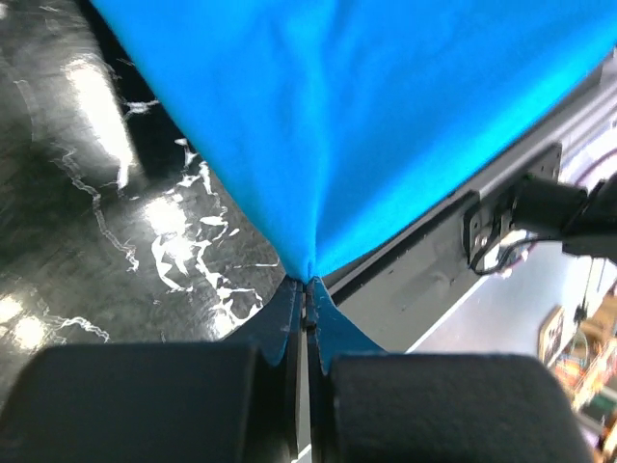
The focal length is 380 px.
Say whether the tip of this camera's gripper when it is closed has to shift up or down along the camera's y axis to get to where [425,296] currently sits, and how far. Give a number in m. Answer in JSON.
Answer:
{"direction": "down", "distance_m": 0.044}

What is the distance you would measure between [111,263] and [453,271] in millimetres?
334

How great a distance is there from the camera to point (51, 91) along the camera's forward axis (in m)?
0.154

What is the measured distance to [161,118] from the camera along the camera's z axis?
0.601ft

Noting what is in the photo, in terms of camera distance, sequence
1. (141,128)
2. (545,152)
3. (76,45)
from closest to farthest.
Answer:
(76,45)
(141,128)
(545,152)

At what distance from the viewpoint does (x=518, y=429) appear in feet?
0.097

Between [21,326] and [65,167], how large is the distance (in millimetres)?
78

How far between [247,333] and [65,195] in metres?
0.133

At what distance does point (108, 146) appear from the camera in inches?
6.81

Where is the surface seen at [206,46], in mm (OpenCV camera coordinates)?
(-47, -85, 169)

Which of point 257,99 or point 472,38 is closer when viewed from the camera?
point 257,99

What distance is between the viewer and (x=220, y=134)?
16.5 cm

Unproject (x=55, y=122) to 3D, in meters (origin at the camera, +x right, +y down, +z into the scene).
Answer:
(-0.108, -0.048, 0.158)

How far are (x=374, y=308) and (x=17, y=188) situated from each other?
27.0 cm

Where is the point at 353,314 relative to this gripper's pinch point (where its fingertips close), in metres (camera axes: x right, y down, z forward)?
(0.039, 0.049, 0.173)

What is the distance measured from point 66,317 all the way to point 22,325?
17 millimetres

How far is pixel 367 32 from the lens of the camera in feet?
0.638

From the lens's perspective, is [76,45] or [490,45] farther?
[490,45]

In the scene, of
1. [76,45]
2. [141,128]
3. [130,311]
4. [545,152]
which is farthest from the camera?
[545,152]

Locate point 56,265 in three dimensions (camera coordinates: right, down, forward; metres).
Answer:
(-0.119, 0.014, 0.175)

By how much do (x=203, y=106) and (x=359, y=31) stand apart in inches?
3.60

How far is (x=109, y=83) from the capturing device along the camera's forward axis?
0.166 meters

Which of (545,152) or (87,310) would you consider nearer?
(87,310)

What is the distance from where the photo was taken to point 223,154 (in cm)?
16.3

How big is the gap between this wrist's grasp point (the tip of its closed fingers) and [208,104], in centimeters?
9.1

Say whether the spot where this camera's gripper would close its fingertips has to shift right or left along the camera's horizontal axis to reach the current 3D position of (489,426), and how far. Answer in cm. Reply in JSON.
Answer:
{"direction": "right", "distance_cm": 1.6}

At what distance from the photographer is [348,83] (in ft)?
0.622
